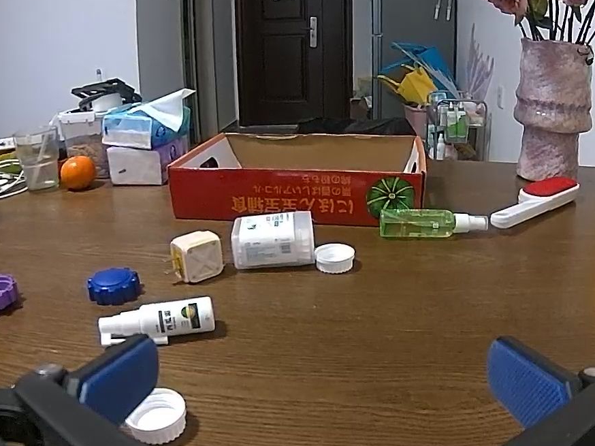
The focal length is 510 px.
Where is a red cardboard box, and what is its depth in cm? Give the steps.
Location: (340, 178)
Edge pixels: (168, 174), (424, 182)
Apparent span = sqrt((424 - 168)^2 + (182 - 174)^2) = 256 px
Physical span ≈ 32.7 cm
Depth = focal length * physical span / apparent span = 510 * 32.7 / 256 = 65.1 cm
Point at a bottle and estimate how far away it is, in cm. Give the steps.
Location: (397, 221)
Edge pixels: (379, 223), (488, 223)
Apparent span = 488 - 379 = 109 px
Physical span ≈ 13.2 cm
Depth = focal length * physical span / apparent span = 510 * 13.2 / 109 = 61.8 cm
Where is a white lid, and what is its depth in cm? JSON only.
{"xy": [158, 421], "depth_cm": 29.5}
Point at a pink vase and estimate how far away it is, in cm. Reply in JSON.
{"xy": [552, 110], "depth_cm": 74.5}
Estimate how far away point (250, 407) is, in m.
0.327
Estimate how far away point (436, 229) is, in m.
0.586
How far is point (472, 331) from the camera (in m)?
0.409
